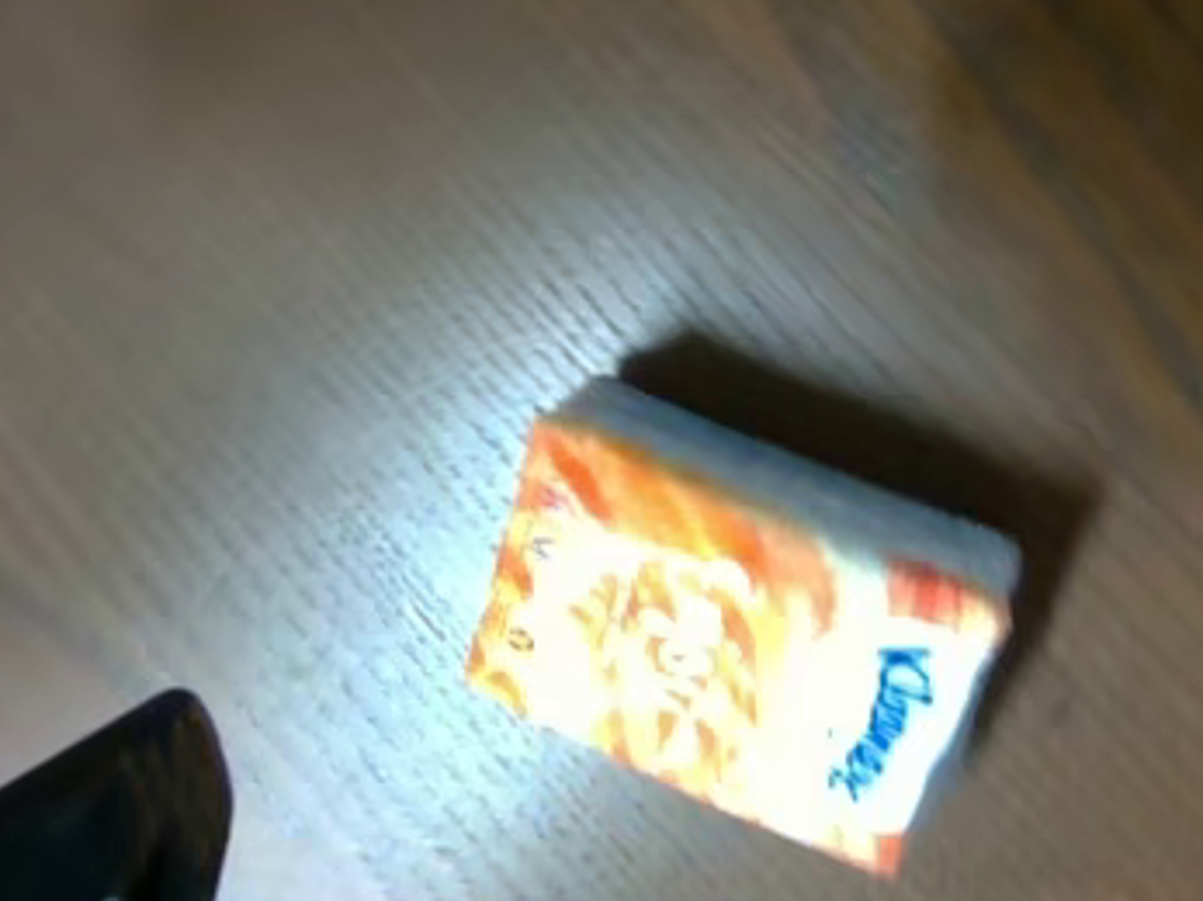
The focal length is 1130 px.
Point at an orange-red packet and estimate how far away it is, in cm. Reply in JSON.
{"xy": [743, 625], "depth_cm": 16.4}
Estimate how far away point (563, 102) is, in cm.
18.3
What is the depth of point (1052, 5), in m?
0.16
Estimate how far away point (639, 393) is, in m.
0.19
